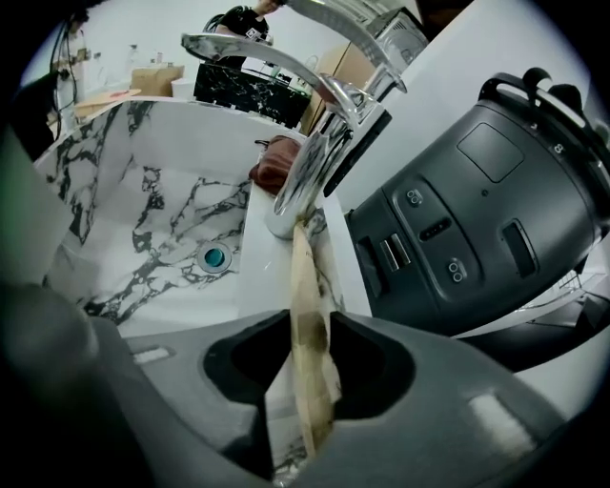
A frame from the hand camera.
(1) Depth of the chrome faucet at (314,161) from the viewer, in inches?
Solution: approximately 4.2 inches
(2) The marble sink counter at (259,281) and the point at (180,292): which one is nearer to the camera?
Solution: the marble sink counter at (259,281)
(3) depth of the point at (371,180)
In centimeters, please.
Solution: approximately 66.4 centimeters
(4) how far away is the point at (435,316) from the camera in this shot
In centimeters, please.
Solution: approximately 27.5 centimeters
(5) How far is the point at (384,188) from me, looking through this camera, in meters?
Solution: approximately 0.489 meters
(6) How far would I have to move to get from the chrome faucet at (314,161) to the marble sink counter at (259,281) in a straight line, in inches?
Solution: approximately 4.7 inches
